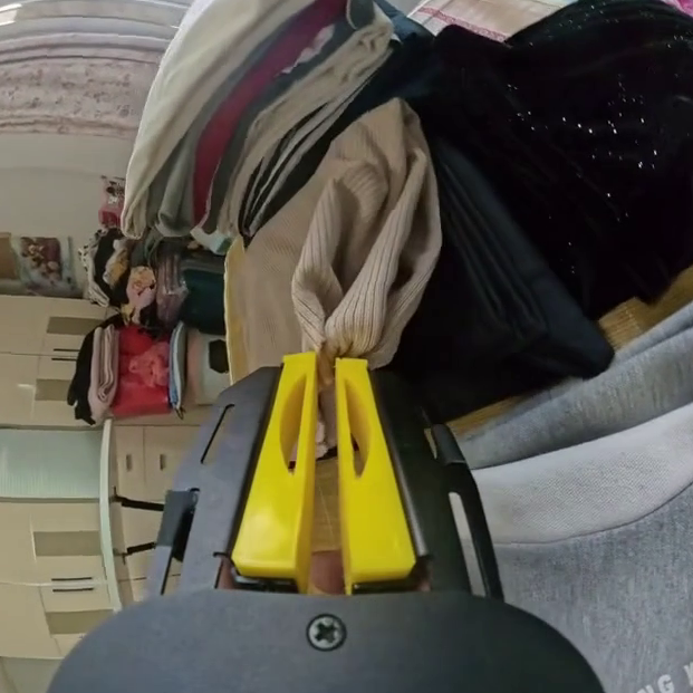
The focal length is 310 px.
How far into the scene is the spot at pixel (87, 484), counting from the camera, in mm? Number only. 1303
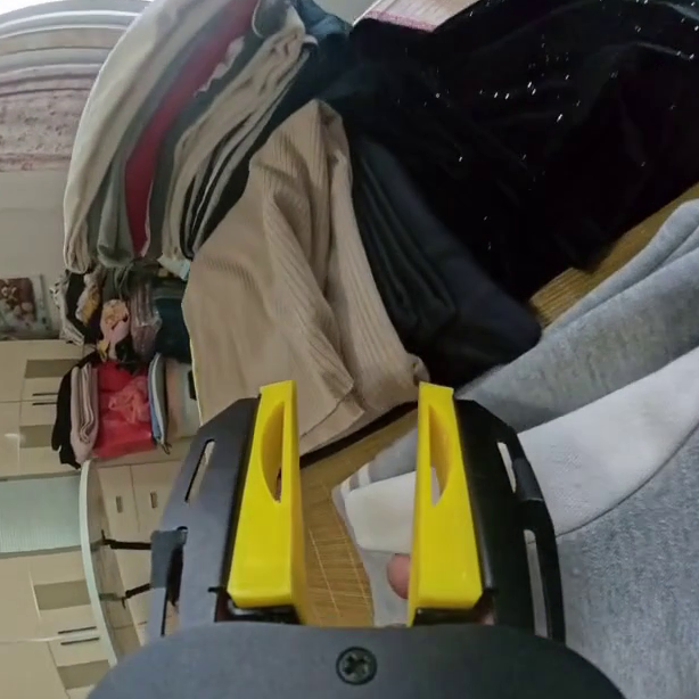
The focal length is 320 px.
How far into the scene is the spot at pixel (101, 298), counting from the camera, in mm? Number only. 1401
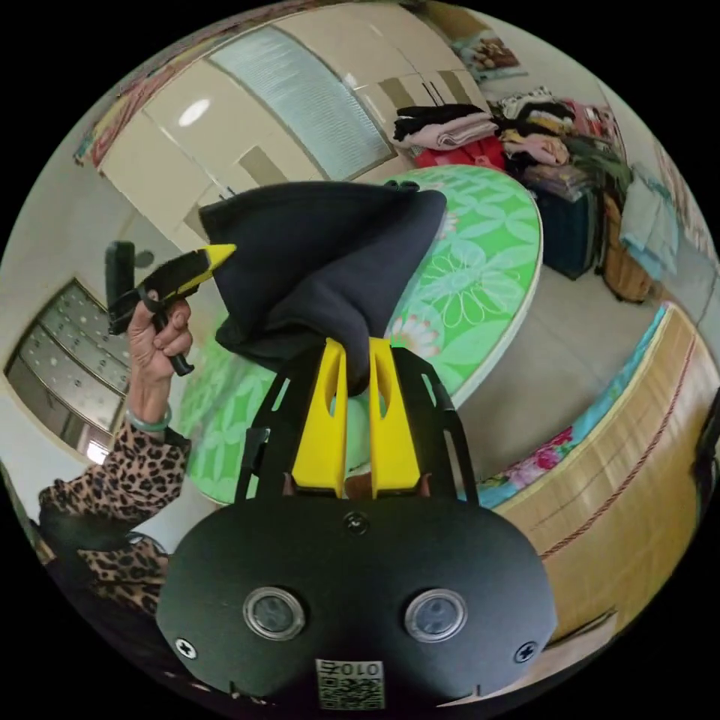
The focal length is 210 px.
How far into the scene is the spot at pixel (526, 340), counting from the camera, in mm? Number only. 919
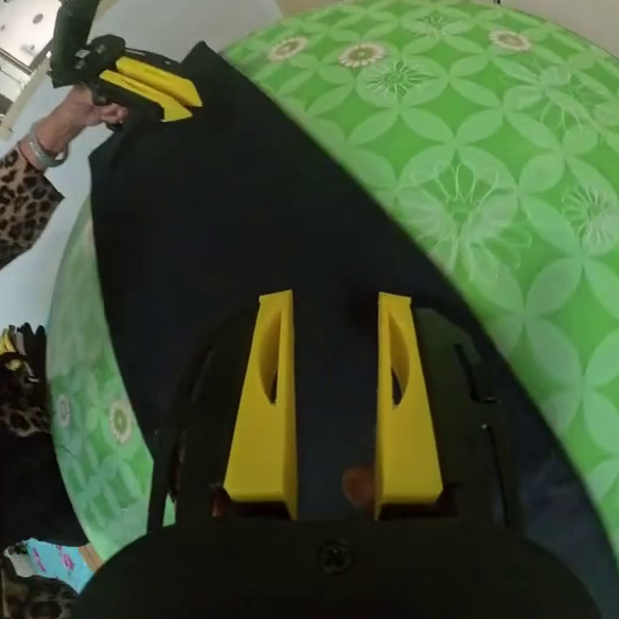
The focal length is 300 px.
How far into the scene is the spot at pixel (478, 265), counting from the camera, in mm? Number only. 205
